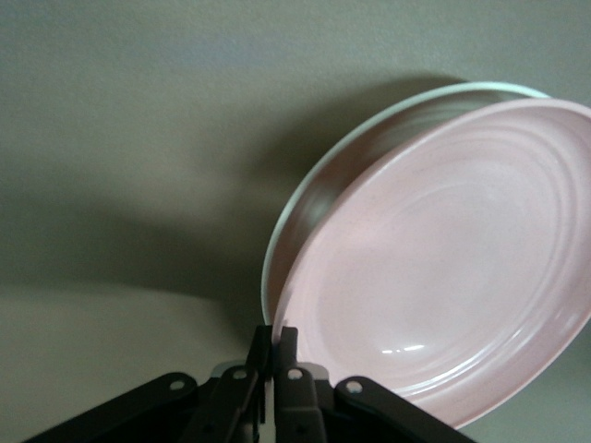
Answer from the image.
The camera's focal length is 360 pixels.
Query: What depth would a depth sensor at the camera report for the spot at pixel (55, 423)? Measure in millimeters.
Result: 212 mm
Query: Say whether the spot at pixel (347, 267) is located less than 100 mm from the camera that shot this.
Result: No
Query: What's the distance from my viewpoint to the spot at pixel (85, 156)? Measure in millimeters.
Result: 153 mm
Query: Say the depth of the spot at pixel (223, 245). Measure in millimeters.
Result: 184 mm
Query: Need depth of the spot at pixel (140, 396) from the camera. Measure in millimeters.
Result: 105 mm
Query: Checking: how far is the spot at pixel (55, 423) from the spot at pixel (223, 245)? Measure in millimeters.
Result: 153 mm
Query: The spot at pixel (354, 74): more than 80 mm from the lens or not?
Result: Yes
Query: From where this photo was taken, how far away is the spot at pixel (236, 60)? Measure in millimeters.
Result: 148 mm
